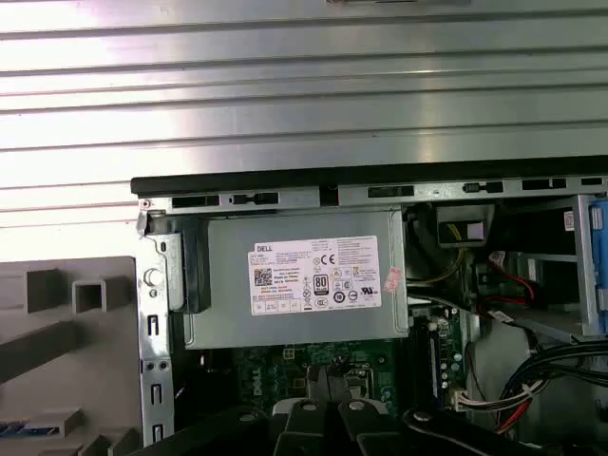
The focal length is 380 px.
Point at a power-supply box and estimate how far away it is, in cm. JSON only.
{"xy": [304, 275], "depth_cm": 22.4}
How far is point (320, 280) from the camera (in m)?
0.22
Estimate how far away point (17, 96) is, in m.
0.38
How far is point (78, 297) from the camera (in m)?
0.33
